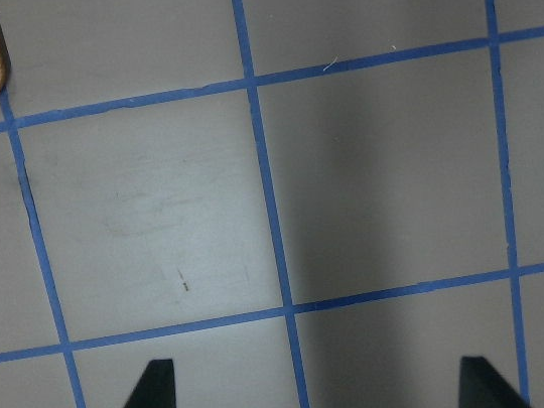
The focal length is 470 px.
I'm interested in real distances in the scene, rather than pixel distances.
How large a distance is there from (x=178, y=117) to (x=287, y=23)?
0.456 ft

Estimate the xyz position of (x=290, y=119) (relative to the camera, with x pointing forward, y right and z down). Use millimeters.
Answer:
(461, 18, -84)

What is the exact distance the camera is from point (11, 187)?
1.549 ft

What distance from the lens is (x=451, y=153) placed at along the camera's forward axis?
46.6cm

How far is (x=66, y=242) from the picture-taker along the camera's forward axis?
0.482 m

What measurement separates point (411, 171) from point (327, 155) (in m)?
0.086

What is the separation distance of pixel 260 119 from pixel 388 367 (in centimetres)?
29.8

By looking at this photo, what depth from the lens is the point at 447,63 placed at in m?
0.451

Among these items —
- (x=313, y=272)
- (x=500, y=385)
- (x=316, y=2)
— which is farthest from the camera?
(x=313, y=272)

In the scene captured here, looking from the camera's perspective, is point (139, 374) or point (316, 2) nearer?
point (316, 2)

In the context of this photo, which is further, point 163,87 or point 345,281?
point 345,281

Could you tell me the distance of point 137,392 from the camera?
12.5 centimetres

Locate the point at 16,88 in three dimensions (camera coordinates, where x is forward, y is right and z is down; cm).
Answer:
(45.6, -24.9, -11.3)

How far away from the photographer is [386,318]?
49.5 cm

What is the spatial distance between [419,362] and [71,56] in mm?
475

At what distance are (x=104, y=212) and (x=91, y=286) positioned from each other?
8.1 centimetres

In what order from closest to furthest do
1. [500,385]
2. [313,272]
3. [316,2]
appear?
[500,385], [316,2], [313,272]

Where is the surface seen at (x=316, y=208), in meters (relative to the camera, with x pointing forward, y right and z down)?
(0.475, 0.046, 0.004)

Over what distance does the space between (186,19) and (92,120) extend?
0.135 meters

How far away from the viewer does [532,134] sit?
1.517 ft

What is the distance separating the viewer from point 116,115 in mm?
460

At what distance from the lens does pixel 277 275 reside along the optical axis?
19.19 inches

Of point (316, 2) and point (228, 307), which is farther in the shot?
point (228, 307)
